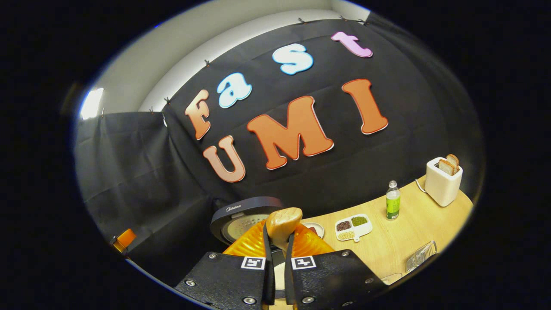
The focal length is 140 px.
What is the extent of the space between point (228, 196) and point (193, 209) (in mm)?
312

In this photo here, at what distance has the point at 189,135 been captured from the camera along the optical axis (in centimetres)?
90.6

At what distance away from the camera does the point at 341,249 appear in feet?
1.269

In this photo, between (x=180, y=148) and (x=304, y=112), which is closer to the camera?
(x=304, y=112)

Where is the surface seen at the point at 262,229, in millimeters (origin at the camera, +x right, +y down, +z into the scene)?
(-12, 73, 108)

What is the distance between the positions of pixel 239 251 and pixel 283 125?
0.644 metres

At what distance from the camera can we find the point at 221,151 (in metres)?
0.827

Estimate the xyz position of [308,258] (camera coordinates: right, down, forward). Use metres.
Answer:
(0.020, 0.070, 0.061)

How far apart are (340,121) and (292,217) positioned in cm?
61.8

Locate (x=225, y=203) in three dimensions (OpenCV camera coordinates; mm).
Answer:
(-412, 421, 1018)

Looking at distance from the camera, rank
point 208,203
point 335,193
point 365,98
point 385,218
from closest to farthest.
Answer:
point 385,218
point 365,98
point 335,193
point 208,203

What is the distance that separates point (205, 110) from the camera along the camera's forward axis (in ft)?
2.564

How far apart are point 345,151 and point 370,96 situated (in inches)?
14.12

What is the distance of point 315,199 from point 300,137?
391 millimetres

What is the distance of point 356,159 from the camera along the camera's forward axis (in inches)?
23.95

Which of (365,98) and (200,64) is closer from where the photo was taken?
(365,98)

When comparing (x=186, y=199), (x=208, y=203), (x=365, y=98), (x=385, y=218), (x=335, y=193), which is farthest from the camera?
(x=208, y=203)

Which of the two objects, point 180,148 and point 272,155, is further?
point 180,148

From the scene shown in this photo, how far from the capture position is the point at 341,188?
66.4 cm

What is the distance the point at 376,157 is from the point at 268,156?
578 millimetres

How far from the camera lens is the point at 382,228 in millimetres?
365

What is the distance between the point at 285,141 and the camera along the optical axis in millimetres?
679

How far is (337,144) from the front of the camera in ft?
2.029
